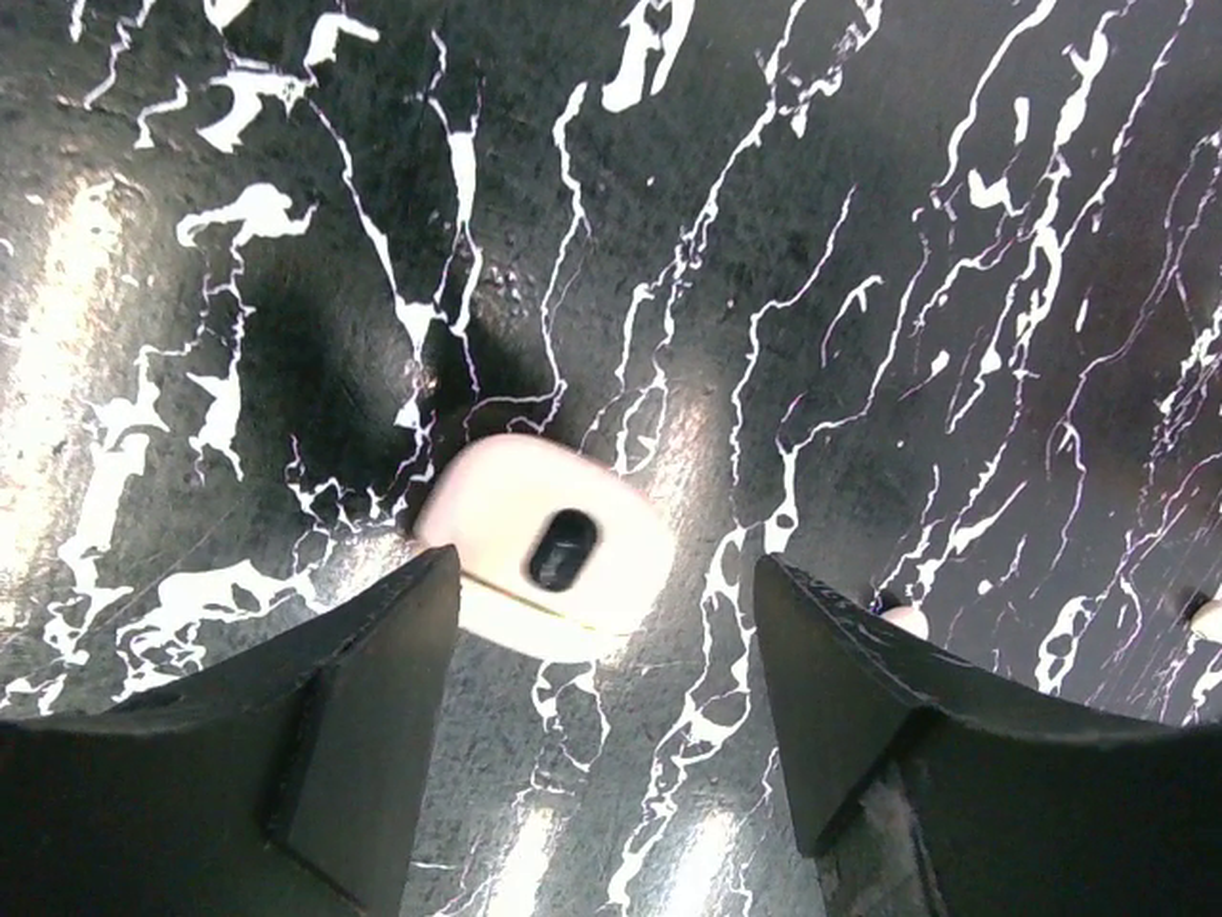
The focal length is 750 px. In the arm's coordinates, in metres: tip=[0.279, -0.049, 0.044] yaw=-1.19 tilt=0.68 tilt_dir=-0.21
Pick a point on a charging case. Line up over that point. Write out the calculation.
Charging case: at (545, 554)
Going straight down, the gripper lands at: (588, 546)
Error right in the image ≈ -0.009 m
Error up in the image ≈ -0.002 m
Image right, in the arm's axes = (cos(yaw), sin(yaw)) = (cos(-1.19), sin(-1.19)) = (0.372, -0.928)
Image up, in the arm's axes = (-sin(yaw), cos(yaw)) = (0.928, 0.372)
Move = error right × image right + error up × image up = -0.009 × (0.372, -0.928) + (-0.002) × (0.928, 0.372) = (-0.005, 0.008) m
New position = tip + move = (0.279, -0.049) + (-0.005, 0.008) = (0.274, -0.041) m
Distance to move = √((-0.005)² + 0.008²) = 0.009 m
Lined up before the move (within 0.02 m)? 0.009 < 0.02, so yes
